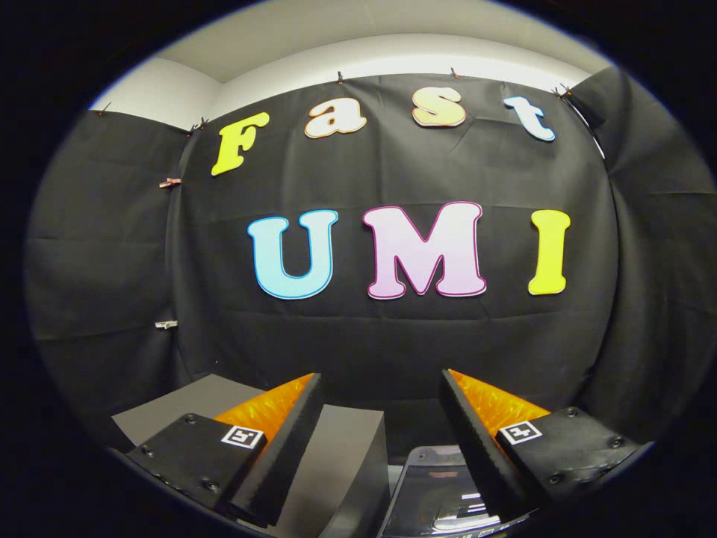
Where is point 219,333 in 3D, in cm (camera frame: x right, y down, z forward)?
(-60.5, 30.7, 90.1)

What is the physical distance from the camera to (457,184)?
702mm

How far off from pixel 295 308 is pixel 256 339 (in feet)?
0.792

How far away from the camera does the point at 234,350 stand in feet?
2.922

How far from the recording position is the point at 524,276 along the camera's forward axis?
2.100 ft

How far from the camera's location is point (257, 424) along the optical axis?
3.12 inches

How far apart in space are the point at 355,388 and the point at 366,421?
538 millimetres

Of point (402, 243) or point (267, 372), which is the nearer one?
point (402, 243)

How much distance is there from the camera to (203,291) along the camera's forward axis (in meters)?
0.911

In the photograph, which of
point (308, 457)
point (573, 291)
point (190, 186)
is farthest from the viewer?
point (190, 186)

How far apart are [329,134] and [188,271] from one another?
0.891 meters

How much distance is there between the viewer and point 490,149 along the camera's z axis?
0.679 m

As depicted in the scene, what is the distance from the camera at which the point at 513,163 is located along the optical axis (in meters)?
0.658

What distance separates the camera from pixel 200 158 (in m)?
0.920

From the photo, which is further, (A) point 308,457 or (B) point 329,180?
(B) point 329,180

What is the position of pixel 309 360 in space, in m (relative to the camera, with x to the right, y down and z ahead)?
(-0.183, 0.375, 0.815)

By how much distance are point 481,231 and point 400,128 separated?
1.694 feet
